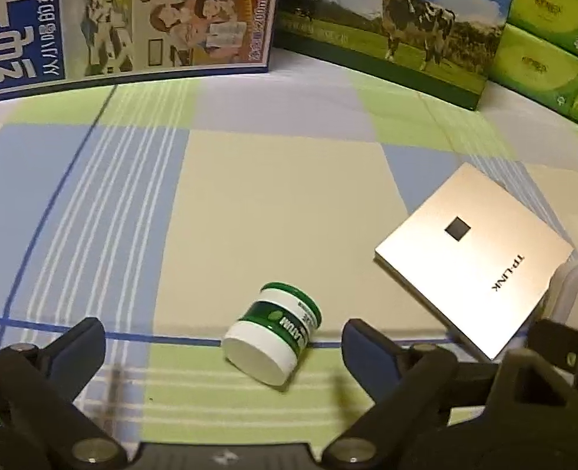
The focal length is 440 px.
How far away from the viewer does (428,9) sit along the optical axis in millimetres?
364

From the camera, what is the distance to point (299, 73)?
15.87 inches

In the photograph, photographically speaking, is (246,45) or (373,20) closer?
(246,45)

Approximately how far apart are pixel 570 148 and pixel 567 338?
1.125 ft

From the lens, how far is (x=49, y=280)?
0.190 meters

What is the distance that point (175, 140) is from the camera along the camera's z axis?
0.289m

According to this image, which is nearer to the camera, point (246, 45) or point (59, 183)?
point (59, 183)

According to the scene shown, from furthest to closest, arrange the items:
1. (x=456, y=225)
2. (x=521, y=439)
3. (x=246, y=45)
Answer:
(x=246, y=45), (x=456, y=225), (x=521, y=439)

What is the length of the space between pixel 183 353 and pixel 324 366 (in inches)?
2.42

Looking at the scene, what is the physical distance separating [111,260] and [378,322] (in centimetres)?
13.6

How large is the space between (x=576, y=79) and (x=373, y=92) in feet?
0.951

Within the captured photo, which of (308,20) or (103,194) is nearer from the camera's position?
(103,194)

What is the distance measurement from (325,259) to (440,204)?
0.241 feet

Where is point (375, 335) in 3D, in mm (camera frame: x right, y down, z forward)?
(26, 29, 126)

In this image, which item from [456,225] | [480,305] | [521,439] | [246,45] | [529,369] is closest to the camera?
[521,439]

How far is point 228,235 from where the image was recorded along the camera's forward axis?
235mm

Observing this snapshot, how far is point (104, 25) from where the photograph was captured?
29.3cm

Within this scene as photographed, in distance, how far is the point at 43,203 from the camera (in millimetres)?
225

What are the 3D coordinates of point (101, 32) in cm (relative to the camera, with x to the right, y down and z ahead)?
(-14.3, -16.0, 29.5)

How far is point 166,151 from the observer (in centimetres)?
27.9

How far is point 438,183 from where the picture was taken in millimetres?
306

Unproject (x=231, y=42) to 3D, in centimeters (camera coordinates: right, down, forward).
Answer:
(-4.6, -16.7, 35.3)

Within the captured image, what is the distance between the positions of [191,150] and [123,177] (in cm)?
5.2
